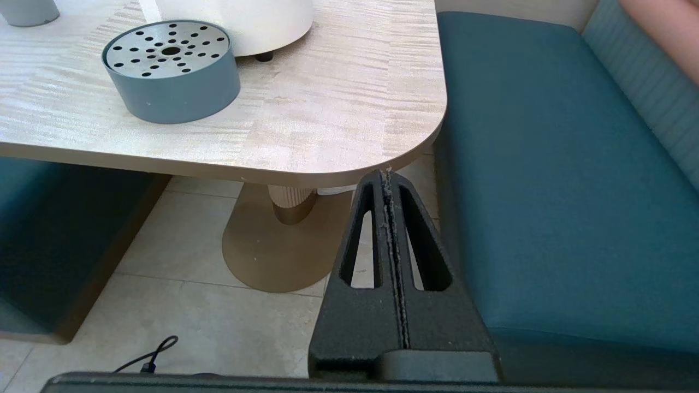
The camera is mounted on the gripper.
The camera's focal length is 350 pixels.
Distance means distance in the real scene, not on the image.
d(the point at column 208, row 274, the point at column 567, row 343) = 93.8 centimetres
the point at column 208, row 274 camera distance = 107.2 centimetres
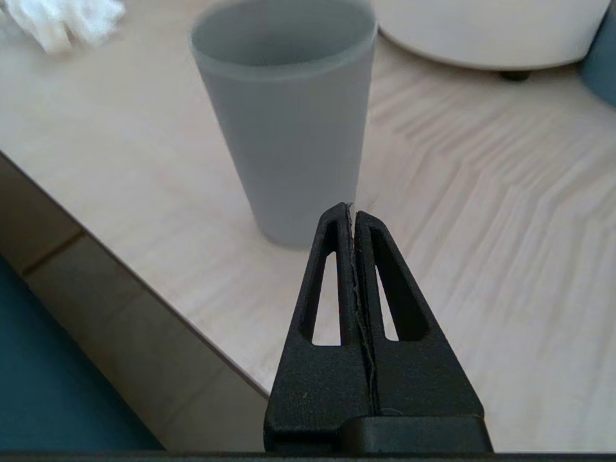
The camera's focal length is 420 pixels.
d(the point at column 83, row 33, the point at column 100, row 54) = 4.3 centimetres
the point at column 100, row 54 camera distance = 41.2 centimetres
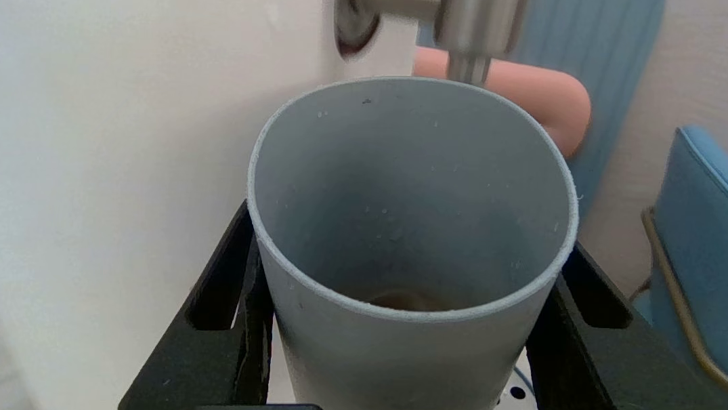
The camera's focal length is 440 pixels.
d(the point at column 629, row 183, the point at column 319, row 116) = 125.6 centimetres
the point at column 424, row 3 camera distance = 13.7 centimetres
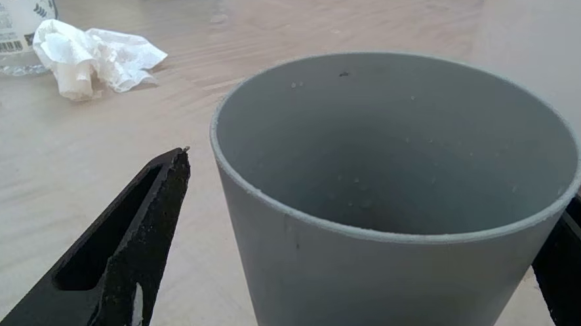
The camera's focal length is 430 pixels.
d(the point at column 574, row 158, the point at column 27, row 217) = 25.3 centimetres
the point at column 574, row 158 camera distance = 7.8 centimetres
